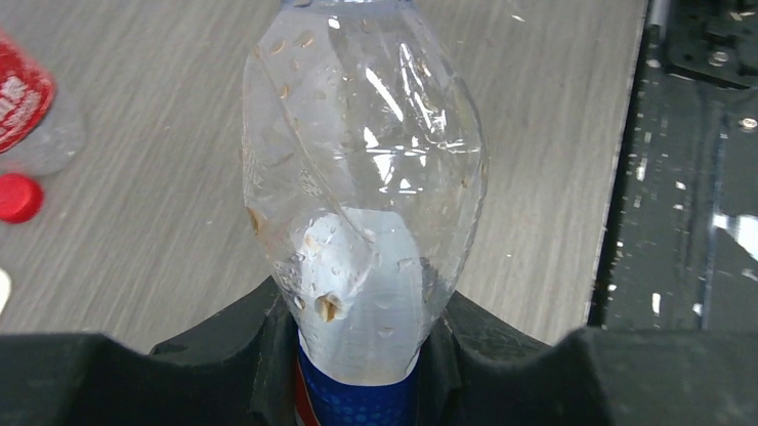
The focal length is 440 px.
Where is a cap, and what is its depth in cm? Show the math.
Pixel: (12, 197)
Edge pixels: (4, 220), (22, 175)
Apparent size = sqrt((22 - 4)**2 + (220 - 175)**2) = 48 px
Real size ~ 3.0 cm
Distance from the camera = focal length * real size / apparent size = 440 * 3.0 / 48 = 27.5 cm
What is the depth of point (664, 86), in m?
0.336
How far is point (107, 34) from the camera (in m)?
0.331
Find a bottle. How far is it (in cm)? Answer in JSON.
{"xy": [366, 158], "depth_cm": 7.8}
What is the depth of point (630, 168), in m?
0.315
